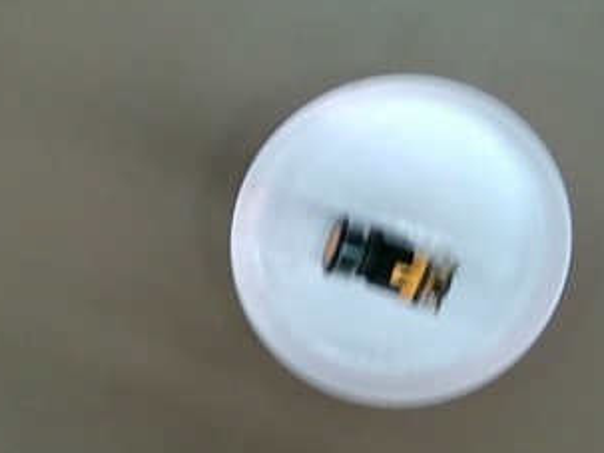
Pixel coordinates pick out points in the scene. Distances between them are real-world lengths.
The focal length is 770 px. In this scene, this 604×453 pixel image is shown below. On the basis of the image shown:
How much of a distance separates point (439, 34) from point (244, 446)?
0.900ft

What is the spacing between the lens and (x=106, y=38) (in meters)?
0.435

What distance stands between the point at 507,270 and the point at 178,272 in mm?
191

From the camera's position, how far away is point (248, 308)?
1.479ft

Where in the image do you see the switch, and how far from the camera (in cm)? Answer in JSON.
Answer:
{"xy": [391, 262], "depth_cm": 41.4}

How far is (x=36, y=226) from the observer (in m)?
0.464

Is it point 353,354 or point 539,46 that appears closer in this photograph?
point 539,46

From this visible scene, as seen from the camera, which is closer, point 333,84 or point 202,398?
point 333,84

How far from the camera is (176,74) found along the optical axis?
43.7 centimetres

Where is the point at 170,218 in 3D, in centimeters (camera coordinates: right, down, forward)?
(-7.9, -0.4, 45.7)

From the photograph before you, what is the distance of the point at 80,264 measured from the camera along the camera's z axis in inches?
18.43

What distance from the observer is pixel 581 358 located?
1.498 feet

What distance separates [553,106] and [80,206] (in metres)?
0.274

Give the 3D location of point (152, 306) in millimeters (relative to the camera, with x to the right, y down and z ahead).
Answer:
(-93, 49, 471)

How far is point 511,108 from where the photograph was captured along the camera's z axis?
427 mm

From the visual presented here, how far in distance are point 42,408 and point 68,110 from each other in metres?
0.197

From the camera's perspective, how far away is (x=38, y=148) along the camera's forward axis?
45.3 cm

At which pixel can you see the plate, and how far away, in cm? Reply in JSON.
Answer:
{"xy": [403, 128], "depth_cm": 42.8}

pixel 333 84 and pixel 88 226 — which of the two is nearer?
pixel 333 84
